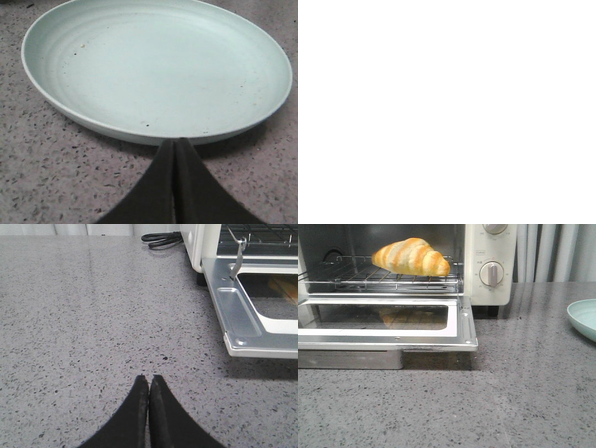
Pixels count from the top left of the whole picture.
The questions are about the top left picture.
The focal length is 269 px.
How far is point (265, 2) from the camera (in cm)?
39.8
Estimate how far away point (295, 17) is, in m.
0.36
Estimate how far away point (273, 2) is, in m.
0.40
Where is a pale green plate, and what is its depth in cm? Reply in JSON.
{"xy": [154, 58], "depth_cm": 23.8}
